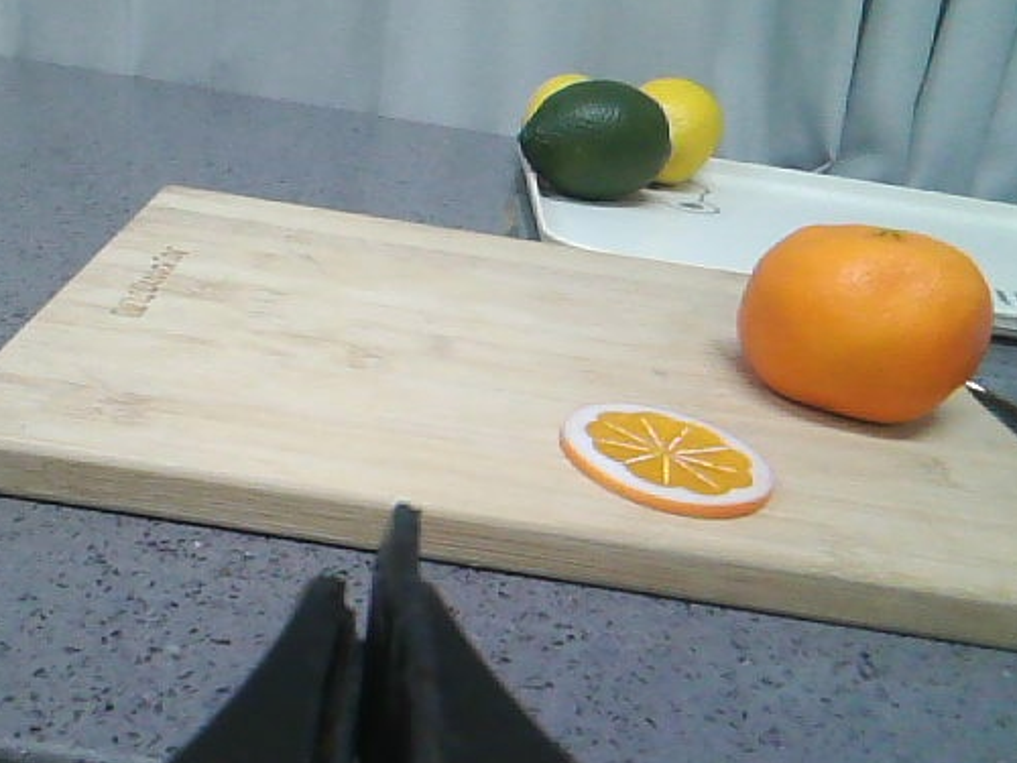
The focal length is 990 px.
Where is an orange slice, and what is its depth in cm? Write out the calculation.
Pixel: (670, 460)
Endpoints: (563, 426), (770, 495)
Apparent size = sqrt((770 - 563)^2 + (495 - 426)^2) = 218 px
Physical size ≈ 5.8 cm
Distance = focal length * physical size / apparent size = 990 * 5.8 / 218 = 26.3 cm
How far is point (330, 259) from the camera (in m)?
0.40
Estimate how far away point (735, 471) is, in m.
0.28
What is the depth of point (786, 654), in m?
0.24
